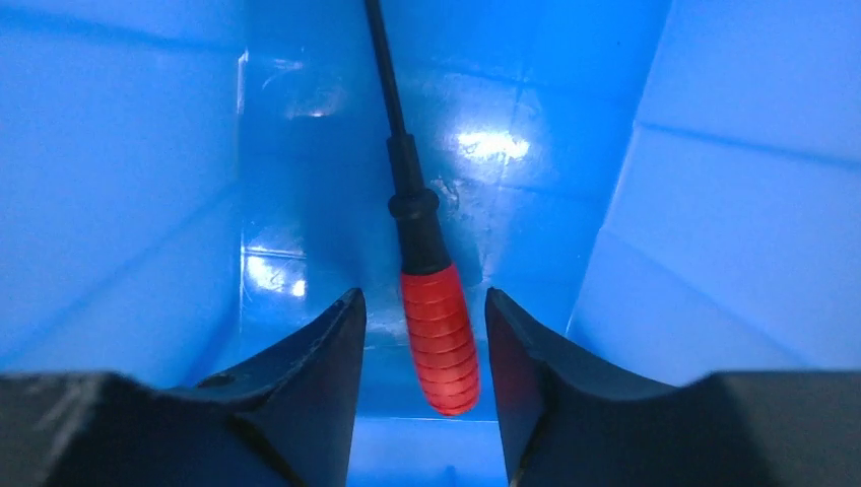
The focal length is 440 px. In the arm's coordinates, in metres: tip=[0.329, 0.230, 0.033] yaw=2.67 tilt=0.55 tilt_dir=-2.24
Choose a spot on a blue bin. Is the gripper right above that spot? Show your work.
Blue bin: pixel (635, 127)
Going straight down, the gripper lands at: (426, 296)
Gap right in the picture ≈ 0.078 m
Gap up in the picture ≈ 0.056 m
Picture right, in the arm's axes = (cos(yaw), sin(yaw)) = (cos(2.67), sin(2.67)) = (-0.891, 0.454)
Picture up, in the arm's axes = (-sin(yaw), cos(yaw)) = (-0.454, -0.891)
Move = gap right × picture right + gap up × picture up = 0.078 × (-0.891, 0.454) + 0.056 × (-0.454, -0.891) = (-0.095, -0.014) m
New position = tip + move = (0.329, 0.230) + (-0.095, -0.014) = (0.234, 0.216) m
Length of the move = √((-0.095)² + (-0.014)²) = 0.096 m
Lined up (within 0.02 m)? 0.096 ≥ 0.02, so no
